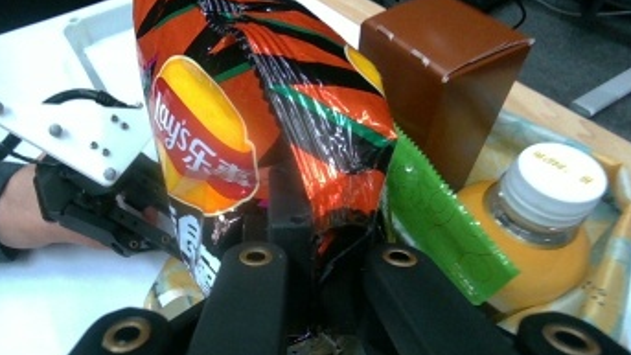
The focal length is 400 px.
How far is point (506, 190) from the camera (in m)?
0.162
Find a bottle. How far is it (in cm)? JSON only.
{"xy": [532, 208], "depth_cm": 15.1}
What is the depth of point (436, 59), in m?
0.167
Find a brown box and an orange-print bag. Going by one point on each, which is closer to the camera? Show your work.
Brown box: at (447, 54), depth ≈ 16.8 cm
Orange-print bag: at (298, 96), depth ≈ 8.8 cm
Depths: 8.8 < 16.8
Answer: orange-print bag
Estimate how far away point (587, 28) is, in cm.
151.0
